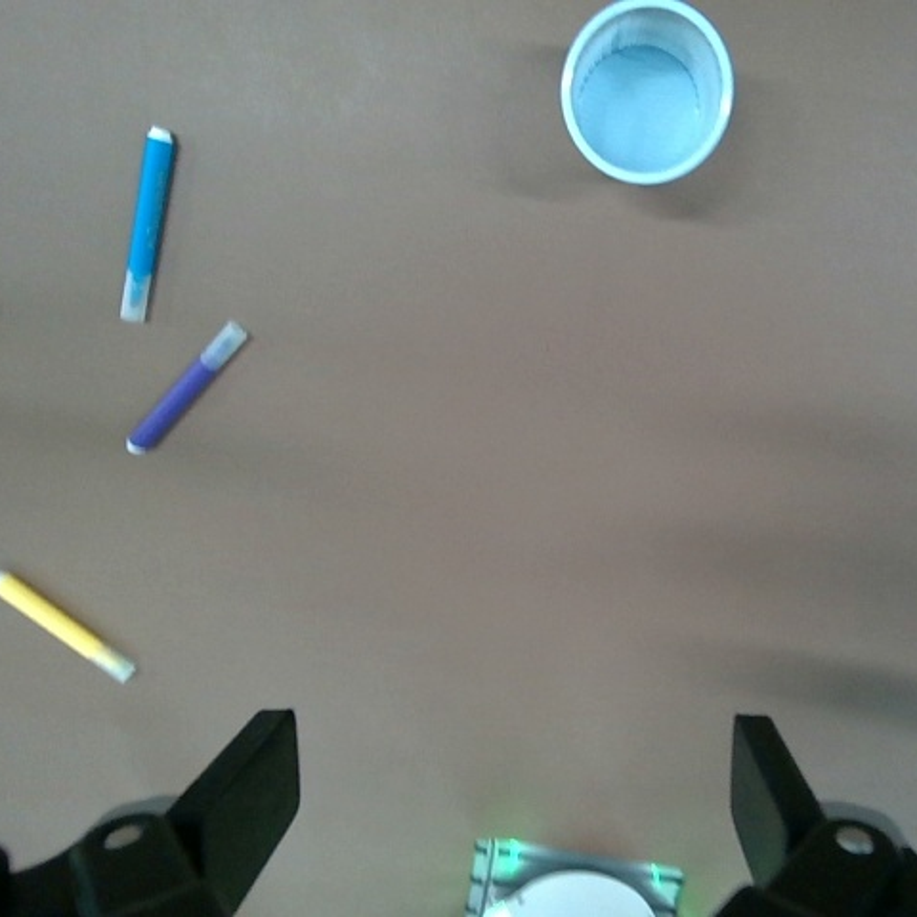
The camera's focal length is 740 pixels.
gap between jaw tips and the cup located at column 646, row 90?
About 0.428 meters
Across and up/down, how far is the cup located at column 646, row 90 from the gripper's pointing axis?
Right by 0.061 meters, up by 0.259 meters
